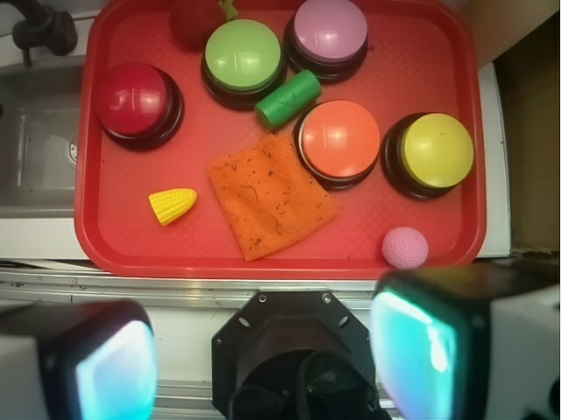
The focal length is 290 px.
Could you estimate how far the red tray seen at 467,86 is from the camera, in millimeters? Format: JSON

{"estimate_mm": 293}

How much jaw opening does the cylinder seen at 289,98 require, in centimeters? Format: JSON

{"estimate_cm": 2.9}

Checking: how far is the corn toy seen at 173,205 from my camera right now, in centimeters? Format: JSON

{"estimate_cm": 26.2}

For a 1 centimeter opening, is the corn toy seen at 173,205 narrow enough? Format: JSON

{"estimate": false}

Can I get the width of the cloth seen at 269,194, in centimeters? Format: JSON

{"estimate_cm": 8.8}

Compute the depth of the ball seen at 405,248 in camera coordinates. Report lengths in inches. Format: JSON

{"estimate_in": 10.4}

